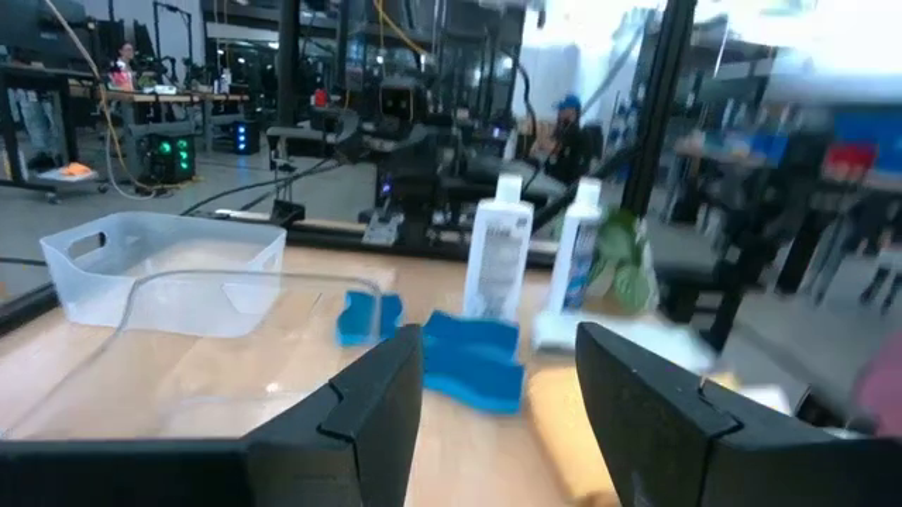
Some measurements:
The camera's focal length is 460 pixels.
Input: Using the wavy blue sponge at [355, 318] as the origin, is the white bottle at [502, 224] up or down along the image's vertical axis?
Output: Up.
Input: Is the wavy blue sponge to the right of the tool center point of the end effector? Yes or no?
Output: No.
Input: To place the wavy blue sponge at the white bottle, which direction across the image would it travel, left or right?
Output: Right.
